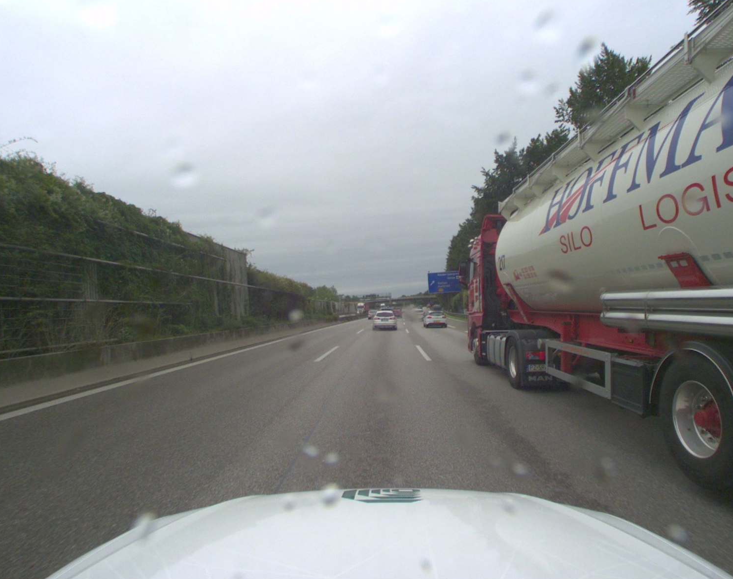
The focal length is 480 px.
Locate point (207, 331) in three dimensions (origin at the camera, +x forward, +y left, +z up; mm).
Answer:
(17820, 5892, -1561)

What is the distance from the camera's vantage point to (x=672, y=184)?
12.8 ft

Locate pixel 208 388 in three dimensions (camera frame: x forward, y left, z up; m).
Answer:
(9.55, 3.14, -1.96)

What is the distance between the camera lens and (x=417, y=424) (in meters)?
6.15

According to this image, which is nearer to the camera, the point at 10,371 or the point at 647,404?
the point at 647,404

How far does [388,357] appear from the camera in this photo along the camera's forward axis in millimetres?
14883

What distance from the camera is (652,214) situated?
13.9 feet

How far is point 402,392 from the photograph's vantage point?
8649mm

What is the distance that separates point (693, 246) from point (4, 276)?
35.8ft

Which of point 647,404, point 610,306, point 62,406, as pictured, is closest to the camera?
point 647,404

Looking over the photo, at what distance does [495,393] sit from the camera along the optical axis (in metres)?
8.44

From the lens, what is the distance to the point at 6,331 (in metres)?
9.36

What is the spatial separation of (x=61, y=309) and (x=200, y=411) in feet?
19.9

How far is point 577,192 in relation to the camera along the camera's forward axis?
5977mm

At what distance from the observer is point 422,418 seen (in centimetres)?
660

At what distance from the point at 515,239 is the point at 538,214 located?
1.05 meters

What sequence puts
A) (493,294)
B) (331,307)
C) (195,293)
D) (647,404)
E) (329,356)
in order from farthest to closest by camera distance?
1. (331,307)
2. (195,293)
3. (329,356)
4. (493,294)
5. (647,404)

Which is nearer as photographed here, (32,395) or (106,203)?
(32,395)

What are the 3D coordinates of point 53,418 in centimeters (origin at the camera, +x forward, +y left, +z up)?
(706, 460, -188)

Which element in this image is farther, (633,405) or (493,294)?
(493,294)

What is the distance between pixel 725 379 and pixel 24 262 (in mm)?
11543

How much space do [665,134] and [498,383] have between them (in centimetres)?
636

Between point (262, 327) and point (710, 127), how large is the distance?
22928mm
